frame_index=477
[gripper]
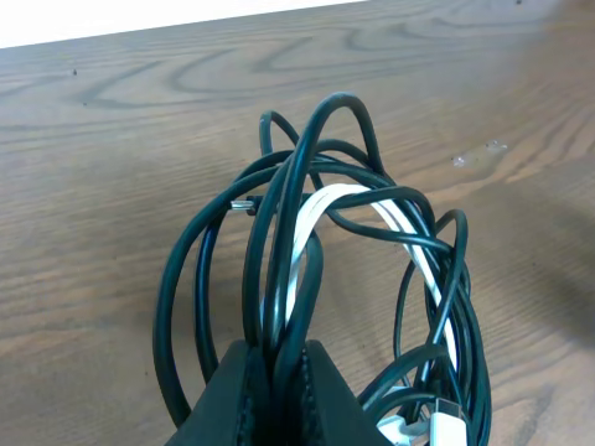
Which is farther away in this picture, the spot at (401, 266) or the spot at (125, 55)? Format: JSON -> {"estimate": "spot at (125, 55)"}
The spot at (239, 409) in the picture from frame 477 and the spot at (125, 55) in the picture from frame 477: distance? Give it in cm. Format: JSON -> {"estimate_cm": 48.2}
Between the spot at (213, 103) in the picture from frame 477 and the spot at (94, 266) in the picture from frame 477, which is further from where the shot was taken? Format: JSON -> {"estimate": "spot at (213, 103) in the picture from frame 477"}
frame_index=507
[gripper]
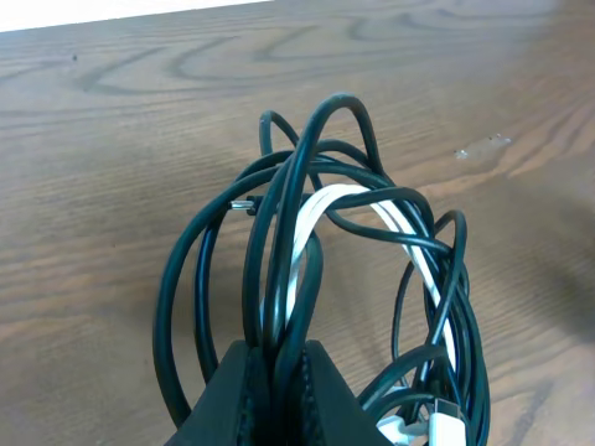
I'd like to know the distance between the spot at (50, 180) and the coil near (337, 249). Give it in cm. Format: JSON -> {"estimate_cm": 25.8}
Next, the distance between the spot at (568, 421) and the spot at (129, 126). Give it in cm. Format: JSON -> {"estimate_cm": 45.4}
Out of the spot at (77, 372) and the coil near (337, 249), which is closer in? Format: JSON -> {"estimate": "spot at (77, 372)"}
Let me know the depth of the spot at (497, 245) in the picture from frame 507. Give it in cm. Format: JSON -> {"estimate_cm": 39.7}
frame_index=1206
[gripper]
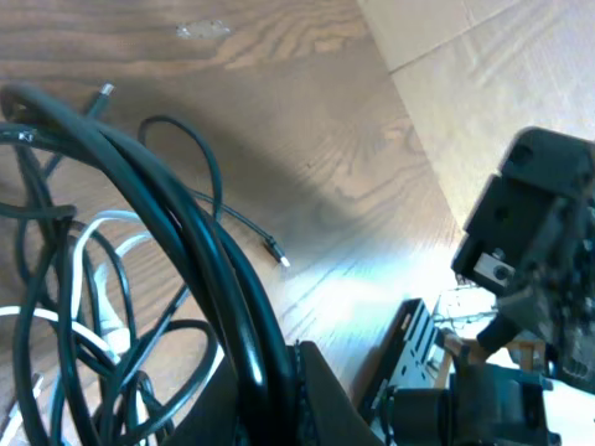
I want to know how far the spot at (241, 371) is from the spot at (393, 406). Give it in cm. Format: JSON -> {"estimate_cm": 39.5}
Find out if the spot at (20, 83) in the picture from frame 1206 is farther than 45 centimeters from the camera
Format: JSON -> {"estimate": false}
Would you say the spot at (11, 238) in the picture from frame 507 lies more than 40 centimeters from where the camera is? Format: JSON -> {"estimate": false}
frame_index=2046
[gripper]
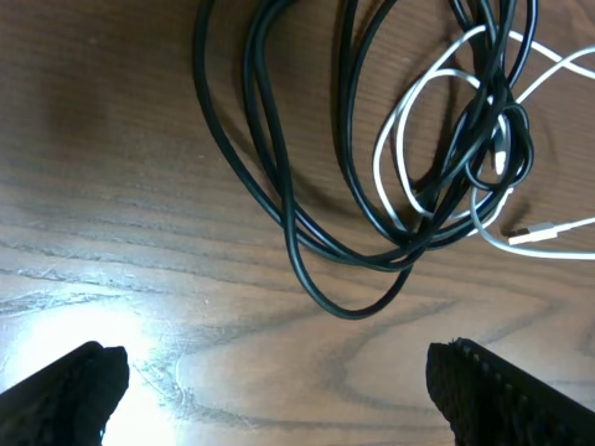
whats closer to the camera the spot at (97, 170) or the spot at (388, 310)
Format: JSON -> {"estimate": "spot at (97, 170)"}
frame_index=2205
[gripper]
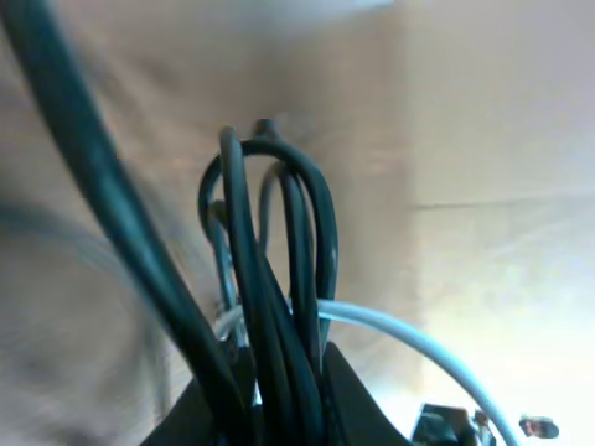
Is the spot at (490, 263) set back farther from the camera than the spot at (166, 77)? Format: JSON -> {"estimate": true}
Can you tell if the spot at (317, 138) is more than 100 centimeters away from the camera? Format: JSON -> {"estimate": false}
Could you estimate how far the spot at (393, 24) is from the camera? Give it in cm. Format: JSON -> {"estimate_cm": 81.4}
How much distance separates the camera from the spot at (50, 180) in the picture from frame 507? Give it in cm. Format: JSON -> {"estimate_cm": 33.6}
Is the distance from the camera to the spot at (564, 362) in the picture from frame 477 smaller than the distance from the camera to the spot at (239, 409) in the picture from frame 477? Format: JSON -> {"estimate": false}
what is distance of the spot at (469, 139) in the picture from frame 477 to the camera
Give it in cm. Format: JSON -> {"estimate_cm": 48.1}
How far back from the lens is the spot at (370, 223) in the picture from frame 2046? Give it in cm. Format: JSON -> {"estimate_cm": 21.5}
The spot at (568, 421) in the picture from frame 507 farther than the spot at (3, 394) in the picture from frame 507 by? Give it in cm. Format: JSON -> {"estimate_cm": 6.9}
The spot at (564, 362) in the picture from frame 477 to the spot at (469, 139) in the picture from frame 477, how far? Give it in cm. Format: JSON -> {"estimate_cm": 25.5}
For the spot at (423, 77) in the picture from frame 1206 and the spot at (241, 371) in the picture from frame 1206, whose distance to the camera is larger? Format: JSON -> {"estimate": "spot at (423, 77) in the picture from frame 1206"}
